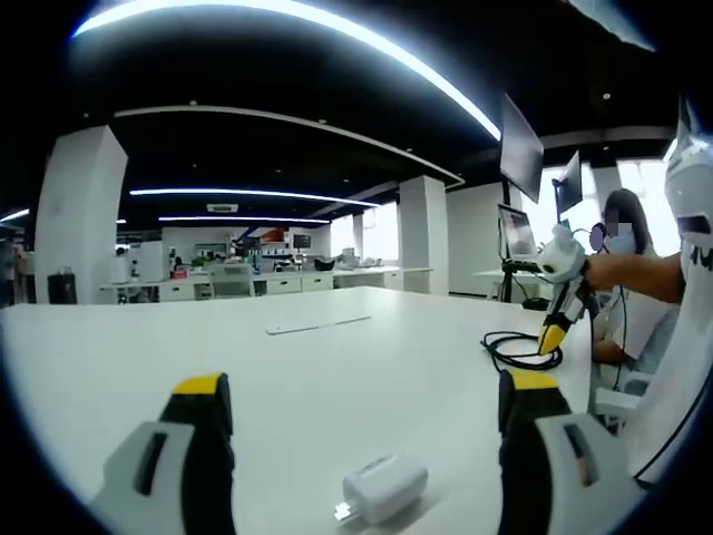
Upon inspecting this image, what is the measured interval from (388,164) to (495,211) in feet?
8.51

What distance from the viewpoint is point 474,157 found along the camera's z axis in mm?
3871

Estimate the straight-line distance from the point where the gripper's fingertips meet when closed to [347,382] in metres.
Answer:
0.21

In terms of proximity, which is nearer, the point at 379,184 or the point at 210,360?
the point at 210,360

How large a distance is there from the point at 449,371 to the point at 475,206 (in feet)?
18.14

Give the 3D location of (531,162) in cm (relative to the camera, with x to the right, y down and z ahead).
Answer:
(85.4, -52.6, 86.2)

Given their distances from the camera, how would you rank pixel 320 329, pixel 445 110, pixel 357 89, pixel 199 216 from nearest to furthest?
pixel 320 329 < pixel 357 89 < pixel 445 110 < pixel 199 216

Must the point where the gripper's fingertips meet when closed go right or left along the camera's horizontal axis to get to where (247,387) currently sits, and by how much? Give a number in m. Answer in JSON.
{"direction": "left", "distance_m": 0.154}

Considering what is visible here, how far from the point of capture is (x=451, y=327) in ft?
1.76

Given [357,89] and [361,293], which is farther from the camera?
[357,89]

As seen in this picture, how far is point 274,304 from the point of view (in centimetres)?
87.3

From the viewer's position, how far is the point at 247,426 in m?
0.18

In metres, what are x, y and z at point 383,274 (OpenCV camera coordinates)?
(0.329, 0.117, 3.523)

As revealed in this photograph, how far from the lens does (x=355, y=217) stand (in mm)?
6665

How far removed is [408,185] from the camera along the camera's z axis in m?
4.98

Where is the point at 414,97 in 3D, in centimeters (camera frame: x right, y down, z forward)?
(66.1, -210.7, 231.5)

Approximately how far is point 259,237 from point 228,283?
14.760 ft

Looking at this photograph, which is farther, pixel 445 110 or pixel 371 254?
pixel 371 254

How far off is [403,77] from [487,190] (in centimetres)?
369.2

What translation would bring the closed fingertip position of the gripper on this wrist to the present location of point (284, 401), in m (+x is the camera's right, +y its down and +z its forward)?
(-0.091, 0.114, 0.117)

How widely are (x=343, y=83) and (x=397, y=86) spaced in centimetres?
62.0

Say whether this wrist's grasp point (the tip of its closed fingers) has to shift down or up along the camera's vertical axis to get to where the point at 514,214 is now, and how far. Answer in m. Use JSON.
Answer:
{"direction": "up", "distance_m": 0.290}

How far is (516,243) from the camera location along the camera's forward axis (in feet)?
2.74

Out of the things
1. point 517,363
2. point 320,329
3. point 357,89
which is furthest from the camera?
point 357,89

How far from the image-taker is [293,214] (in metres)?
6.49

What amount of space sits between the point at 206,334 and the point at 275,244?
19.893 feet

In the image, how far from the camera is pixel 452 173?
4.61 meters
